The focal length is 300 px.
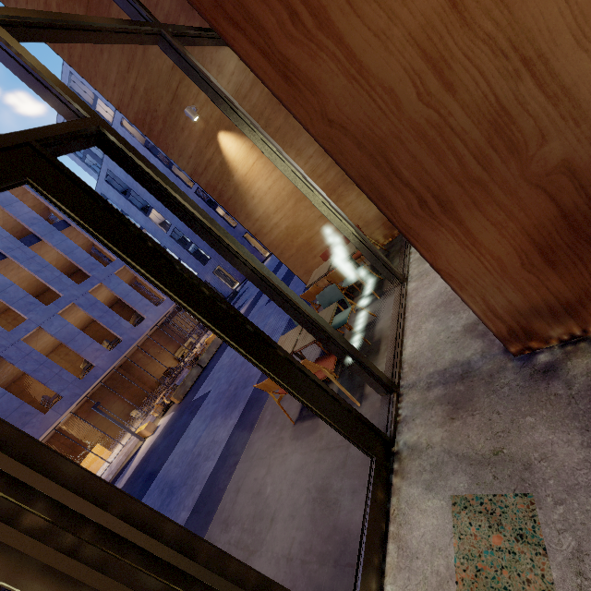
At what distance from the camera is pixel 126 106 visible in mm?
6445

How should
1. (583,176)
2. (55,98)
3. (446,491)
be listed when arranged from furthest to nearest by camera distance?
(55,98)
(446,491)
(583,176)

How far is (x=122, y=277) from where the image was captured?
21.5 metres

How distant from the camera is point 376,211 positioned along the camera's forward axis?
19.9 feet

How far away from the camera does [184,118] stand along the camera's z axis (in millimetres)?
6191

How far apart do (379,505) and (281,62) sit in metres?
3.10

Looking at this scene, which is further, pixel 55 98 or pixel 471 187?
pixel 55 98

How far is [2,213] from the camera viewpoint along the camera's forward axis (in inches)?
768

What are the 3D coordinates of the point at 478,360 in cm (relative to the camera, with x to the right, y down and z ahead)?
(162, 57, 261)

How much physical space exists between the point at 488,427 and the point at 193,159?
23.4 ft

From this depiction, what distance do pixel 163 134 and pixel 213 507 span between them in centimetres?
755

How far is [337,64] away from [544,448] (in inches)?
101

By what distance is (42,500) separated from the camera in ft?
4.01

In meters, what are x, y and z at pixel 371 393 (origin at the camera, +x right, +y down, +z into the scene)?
(0.88, 1.13, 3.39)

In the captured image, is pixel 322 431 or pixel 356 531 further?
pixel 322 431

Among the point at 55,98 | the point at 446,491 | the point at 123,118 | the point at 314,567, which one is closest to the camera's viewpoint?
the point at 446,491

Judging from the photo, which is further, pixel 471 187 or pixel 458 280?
pixel 458 280

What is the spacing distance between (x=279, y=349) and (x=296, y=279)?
36.1 ft

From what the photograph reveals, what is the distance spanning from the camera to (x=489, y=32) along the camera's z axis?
1.36 m

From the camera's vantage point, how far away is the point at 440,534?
6.32 ft

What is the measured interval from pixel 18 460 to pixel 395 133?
243 cm

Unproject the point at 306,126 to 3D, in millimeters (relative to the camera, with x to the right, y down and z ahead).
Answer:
(66, -1053, 1847)

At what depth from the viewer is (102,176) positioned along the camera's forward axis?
114 ft
